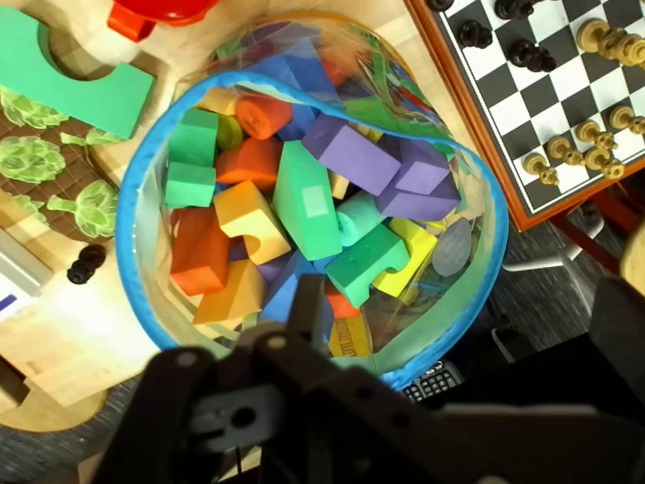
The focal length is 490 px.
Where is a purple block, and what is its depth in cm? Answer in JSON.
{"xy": [355, 158], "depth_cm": 40.2}
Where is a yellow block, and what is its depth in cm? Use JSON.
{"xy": [244, 214], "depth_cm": 41.5}
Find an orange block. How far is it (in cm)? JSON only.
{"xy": [199, 247], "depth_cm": 43.7}
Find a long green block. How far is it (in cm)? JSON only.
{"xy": [104, 101], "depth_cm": 51.4}
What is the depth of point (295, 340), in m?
0.116
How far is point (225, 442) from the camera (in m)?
0.111
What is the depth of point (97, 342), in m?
0.722
